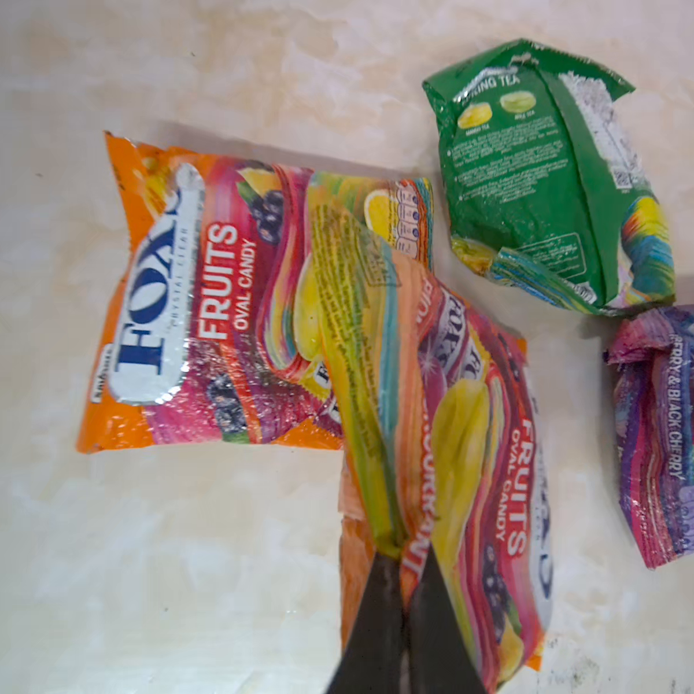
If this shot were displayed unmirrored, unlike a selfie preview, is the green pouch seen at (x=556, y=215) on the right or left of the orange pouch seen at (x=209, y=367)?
right
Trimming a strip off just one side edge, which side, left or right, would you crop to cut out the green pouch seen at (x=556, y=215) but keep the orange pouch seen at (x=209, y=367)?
right
